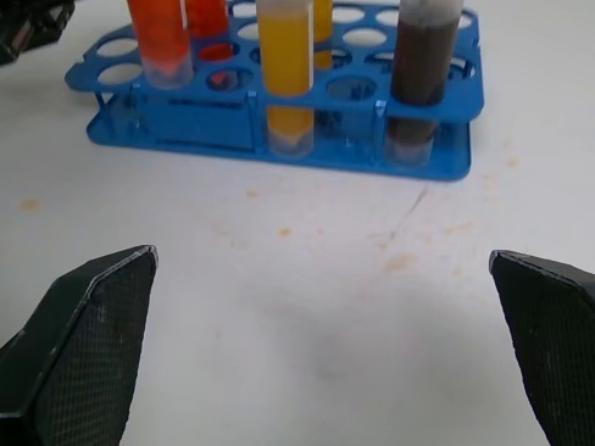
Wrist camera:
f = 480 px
1. Give the depth of the orange-yellow green-capped tube at (285,38) relative to the camera.
Approximately 23.9 cm.
2. Estimate the distance that separates the orange-yellow green-capped tube at (285,38) and the dark brown cream-capped tube at (428,38).
approx 6.8 cm
3. Estimate depth: the dark brown cream-capped tube at (428,38).
22.8 cm from the camera.
4. Camera-to-surface at (371,373) range?
Its depth is about 20.1 cm.
